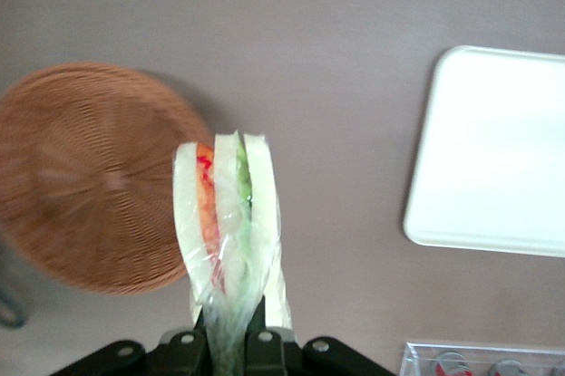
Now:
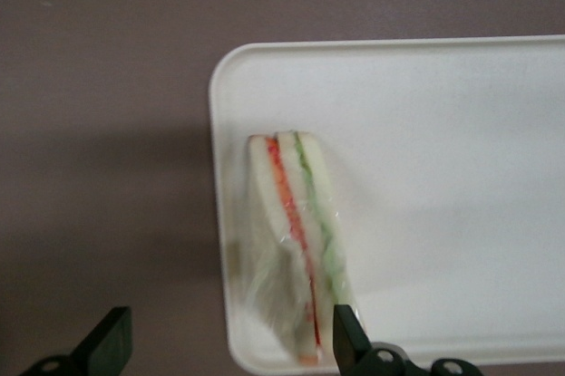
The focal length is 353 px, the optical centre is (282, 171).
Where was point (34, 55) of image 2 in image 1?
[335, 34]
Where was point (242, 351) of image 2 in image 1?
[408, 230]
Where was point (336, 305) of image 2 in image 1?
on the gripper
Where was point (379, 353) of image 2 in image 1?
on the gripper
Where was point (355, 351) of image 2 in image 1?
on the gripper
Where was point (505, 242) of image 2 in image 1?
out of view
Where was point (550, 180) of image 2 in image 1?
out of view
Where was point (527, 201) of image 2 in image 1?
out of view
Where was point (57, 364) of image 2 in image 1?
on the gripper
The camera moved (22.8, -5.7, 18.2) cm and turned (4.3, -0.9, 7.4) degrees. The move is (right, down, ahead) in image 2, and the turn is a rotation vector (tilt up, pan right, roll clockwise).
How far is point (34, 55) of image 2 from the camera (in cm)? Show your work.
Same point in image 1: (335, 34)
Lens distortion: small
Corrected for the turn = (335, 34) rotated by (-4.3, 0.9, -7.4) degrees = (323, 58)
Parallax in x = 323 - 34 = 289 px
Pixels from centre = 323 - 282 = 41 px
Depth = (focal length · move right - pixels from centre · move ahead) / parallax = (353 · 22.8 - 41 · 18.2) / 289 = (8048.4 - 746.2) / 289 = 7302.2 / 289 = 25.3 cm
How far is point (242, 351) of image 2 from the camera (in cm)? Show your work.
Same point in image 1: (408, 230)
Lens distortion: small
Corrected for the turn = (408, 230) rotated by (-4.3, 0.9, -7.4) degrees = (424, 240)
Parallax in x = 424 - 242 = 182 px
Pixels from centre = 424 - 282 = 142 px
Depth = (focal length · move right - pixels from centre · move ahead) / parallax = (353 · 22.8 - 142 · 18.2) / 182 = (8048.4 - 2584.4) / 182 = 5464 / 182 = 30.0 cm
